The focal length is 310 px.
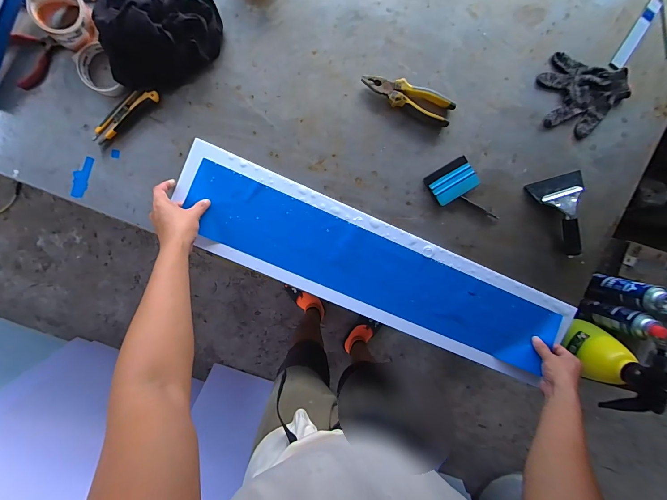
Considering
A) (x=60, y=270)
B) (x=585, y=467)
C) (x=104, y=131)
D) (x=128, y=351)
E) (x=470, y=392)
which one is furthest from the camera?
(x=470, y=392)

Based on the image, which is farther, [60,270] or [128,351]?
[60,270]

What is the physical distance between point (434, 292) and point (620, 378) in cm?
48.7

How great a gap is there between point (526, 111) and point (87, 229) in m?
1.605

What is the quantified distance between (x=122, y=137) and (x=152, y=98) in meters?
0.099

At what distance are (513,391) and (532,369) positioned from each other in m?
1.021

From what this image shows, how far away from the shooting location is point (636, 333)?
75.1 cm

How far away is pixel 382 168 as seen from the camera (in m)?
0.643

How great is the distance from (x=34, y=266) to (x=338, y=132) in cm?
149.8

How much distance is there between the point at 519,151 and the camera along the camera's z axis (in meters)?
0.655

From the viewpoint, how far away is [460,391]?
1.536m

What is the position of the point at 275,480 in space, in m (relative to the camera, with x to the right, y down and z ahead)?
(-0.062, 0.250, 0.337)

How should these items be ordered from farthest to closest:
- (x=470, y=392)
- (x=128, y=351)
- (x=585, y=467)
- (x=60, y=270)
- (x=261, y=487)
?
1. (x=470, y=392)
2. (x=60, y=270)
3. (x=585, y=467)
4. (x=128, y=351)
5. (x=261, y=487)

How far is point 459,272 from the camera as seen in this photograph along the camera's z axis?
67.2 centimetres

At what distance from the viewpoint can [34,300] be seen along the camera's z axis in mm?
1341

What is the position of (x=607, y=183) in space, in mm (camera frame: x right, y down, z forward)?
(587, -143, 665)

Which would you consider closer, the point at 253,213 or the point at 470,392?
the point at 253,213

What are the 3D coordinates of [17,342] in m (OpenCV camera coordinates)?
(-1.296, 0.381, 1.271)

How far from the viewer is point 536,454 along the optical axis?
490 millimetres

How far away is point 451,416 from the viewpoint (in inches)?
61.16

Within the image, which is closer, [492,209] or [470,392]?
[492,209]

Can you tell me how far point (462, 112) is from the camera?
644 millimetres

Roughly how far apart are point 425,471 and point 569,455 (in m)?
1.289
